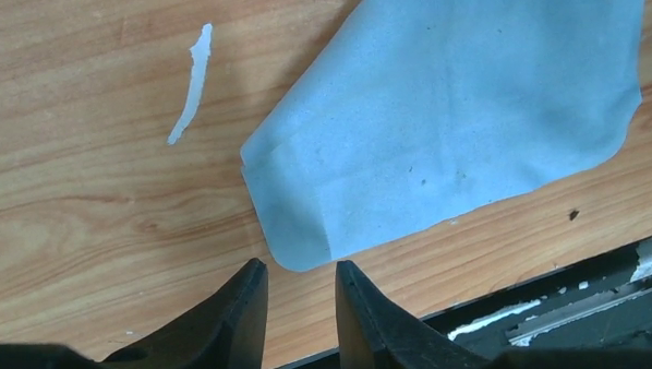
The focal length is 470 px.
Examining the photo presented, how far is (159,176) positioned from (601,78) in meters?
0.144

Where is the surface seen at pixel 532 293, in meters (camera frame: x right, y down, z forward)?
(0.087, 0.046, 0.200)

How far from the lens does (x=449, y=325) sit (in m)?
0.194

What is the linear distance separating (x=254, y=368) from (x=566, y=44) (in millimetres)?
132

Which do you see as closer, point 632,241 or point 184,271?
point 184,271

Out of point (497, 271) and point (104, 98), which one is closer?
point (104, 98)

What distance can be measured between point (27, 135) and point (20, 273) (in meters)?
0.044

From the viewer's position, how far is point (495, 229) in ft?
0.578

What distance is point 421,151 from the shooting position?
0.503ft

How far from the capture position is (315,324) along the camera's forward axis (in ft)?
0.565

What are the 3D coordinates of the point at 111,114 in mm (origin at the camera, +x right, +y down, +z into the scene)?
(-57, -19, 123)

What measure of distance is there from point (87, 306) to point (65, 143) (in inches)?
2.15

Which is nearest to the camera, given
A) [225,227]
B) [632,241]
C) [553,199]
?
[225,227]

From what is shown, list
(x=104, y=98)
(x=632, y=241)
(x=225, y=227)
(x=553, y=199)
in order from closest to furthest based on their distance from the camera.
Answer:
(x=104, y=98) → (x=225, y=227) → (x=553, y=199) → (x=632, y=241)

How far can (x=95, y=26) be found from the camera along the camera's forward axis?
11.4cm

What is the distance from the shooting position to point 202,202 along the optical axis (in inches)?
5.53

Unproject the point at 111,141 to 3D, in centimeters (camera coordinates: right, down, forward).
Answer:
(-5.9, -1.2, 12.6)

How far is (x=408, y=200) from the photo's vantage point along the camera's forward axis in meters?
0.160

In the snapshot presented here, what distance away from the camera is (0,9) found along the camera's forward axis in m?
0.107

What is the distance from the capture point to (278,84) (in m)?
0.133

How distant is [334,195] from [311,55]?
0.044 m

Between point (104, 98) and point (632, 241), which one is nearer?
point (104, 98)
